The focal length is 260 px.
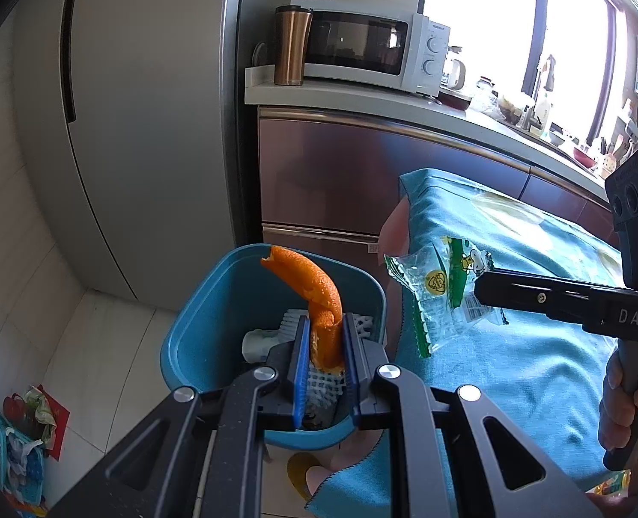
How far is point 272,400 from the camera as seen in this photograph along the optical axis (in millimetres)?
73

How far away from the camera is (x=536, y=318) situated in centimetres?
18.8

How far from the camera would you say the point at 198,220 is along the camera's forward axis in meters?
0.604

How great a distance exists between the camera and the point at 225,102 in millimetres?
423

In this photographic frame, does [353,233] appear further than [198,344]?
Yes

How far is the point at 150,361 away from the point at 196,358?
2.549 ft

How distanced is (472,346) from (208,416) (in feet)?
0.602

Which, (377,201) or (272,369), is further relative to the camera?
(377,201)

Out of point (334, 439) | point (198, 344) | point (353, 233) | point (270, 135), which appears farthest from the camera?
point (353, 233)

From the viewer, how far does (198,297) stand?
24.7 cm

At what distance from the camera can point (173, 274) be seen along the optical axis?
0.750 metres

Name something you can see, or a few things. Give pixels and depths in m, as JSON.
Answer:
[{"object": "blue bin", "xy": [219, 321], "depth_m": 0.290}, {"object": "orange peel", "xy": [317, 295], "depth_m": 0.128}, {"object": "blue cloth", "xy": [514, 355], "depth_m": 0.161}]

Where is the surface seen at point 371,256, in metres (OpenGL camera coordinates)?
(0.148, 0.008, -0.741)

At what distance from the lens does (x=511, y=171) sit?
0.528 m

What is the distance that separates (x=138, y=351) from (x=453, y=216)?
42.25 inches

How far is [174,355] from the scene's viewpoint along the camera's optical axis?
19.9 centimetres

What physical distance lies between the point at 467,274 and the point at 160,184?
0.641m

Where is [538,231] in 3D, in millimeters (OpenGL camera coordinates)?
(348, 43, -310)
